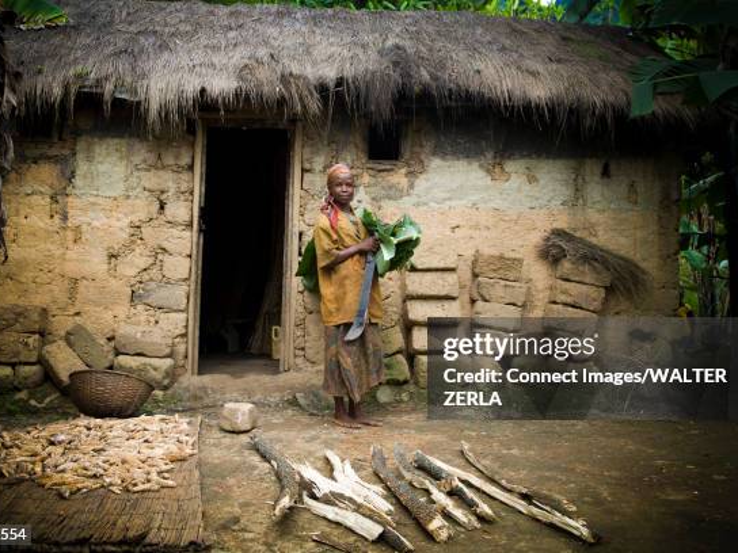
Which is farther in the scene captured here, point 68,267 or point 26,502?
point 68,267

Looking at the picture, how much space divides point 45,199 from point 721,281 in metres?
8.24

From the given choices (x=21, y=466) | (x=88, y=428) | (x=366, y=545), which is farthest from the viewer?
(x=88, y=428)

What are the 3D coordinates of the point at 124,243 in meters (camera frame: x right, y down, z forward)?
(-1.98, -0.27, 5.19)

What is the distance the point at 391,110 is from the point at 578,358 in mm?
2578

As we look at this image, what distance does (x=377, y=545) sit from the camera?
2627 mm

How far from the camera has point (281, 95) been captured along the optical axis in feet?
16.5

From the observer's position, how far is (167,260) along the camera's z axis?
521 cm

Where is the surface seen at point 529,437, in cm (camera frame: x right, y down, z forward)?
(109, 109, 442)

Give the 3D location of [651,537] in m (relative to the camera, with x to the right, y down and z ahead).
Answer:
(1.19, 1.10, 2.75)

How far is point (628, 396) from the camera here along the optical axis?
5.30 m

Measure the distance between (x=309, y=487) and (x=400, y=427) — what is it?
146 centimetres

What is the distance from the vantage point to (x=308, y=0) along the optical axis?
9.15m

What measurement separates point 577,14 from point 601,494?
5428 millimetres

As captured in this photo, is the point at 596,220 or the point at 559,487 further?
the point at 596,220

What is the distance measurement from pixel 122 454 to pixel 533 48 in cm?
477

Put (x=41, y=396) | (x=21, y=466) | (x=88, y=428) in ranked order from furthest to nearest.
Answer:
(x=41, y=396), (x=88, y=428), (x=21, y=466)

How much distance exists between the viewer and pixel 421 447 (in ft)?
13.3

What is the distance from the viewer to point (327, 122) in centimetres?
538

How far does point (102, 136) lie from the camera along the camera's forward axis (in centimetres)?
523

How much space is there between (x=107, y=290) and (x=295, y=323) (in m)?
1.53

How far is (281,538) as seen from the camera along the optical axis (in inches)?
106
